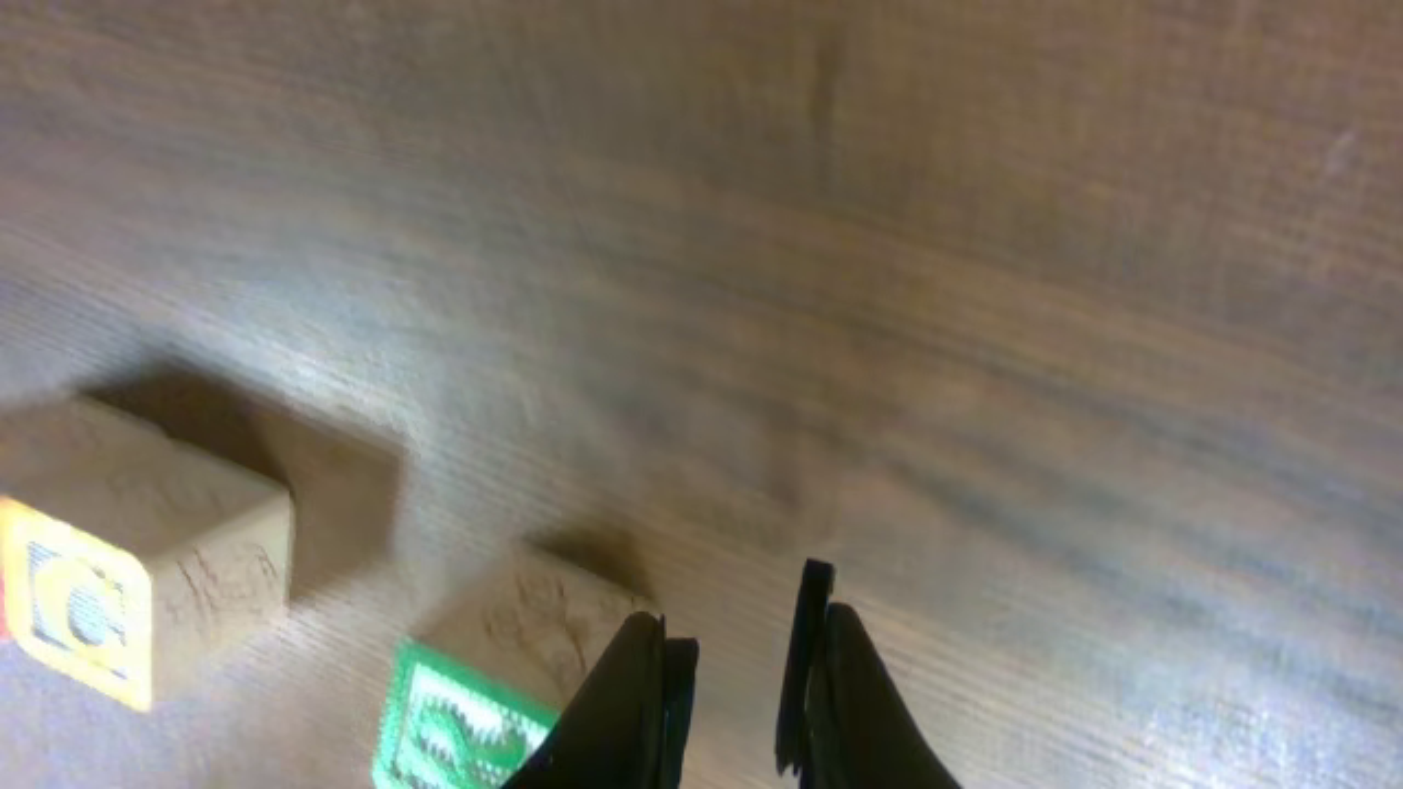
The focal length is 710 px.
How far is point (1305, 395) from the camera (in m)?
0.088
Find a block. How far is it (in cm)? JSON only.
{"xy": [147, 535], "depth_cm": 11.6}
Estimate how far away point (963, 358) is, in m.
0.098
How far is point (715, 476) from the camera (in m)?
0.112
